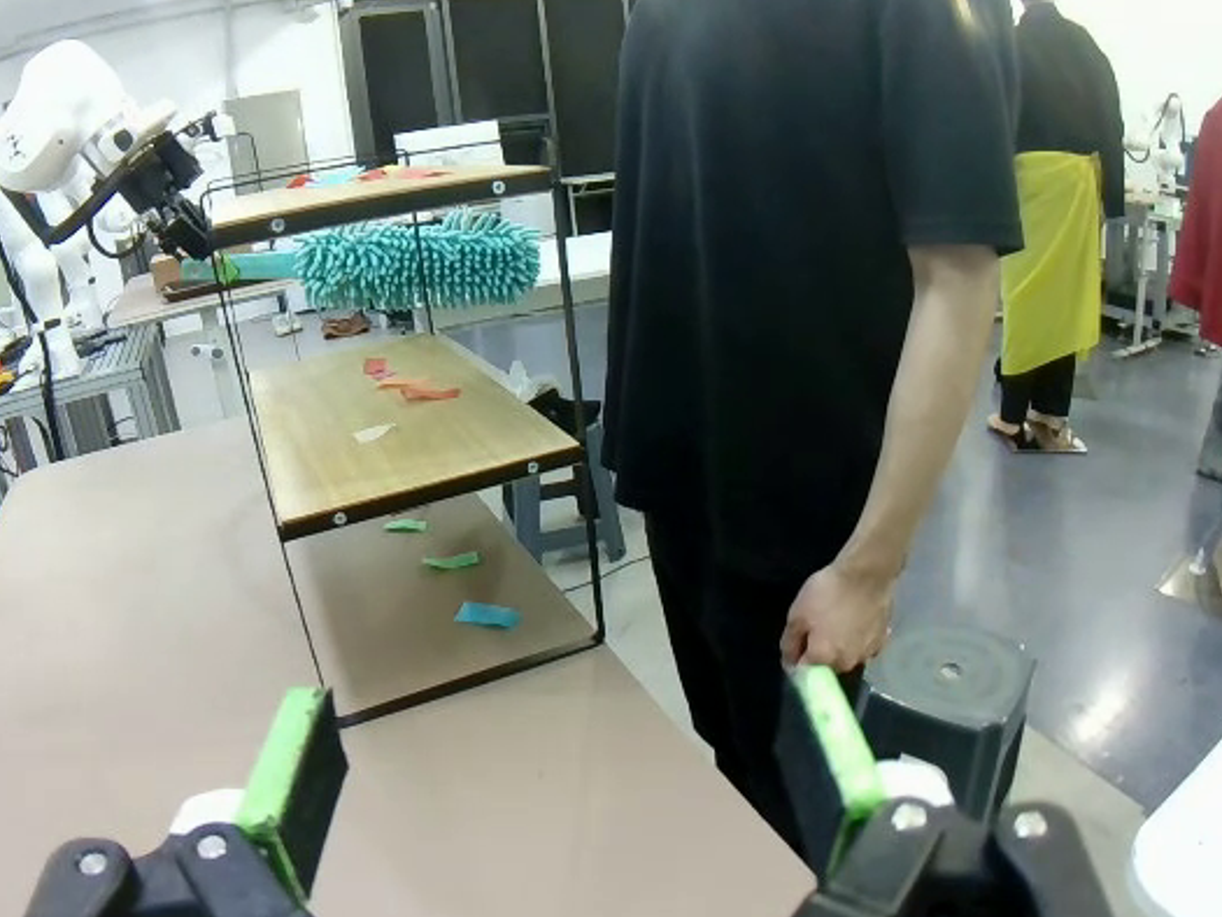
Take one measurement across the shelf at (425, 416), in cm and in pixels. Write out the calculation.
Real size ≈ 19.9 cm
Opposite edges: (264, 458), (514, 394)
Size in the image = √((514 − 264)² + (458 − 394)²) = 258 px
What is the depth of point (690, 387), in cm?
73.7
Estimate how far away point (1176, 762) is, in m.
1.189
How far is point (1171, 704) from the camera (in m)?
1.325
